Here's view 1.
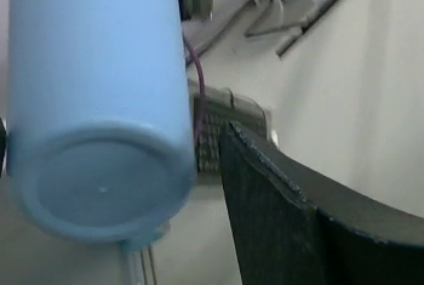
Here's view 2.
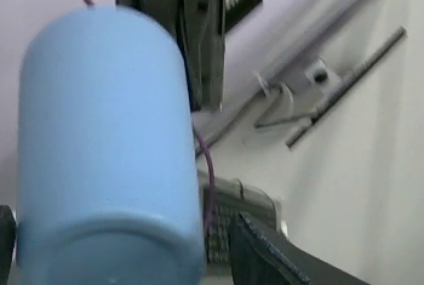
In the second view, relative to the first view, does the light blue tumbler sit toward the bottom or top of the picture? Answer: bottom
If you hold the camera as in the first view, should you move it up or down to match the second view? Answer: up
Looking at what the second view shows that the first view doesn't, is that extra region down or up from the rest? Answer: up
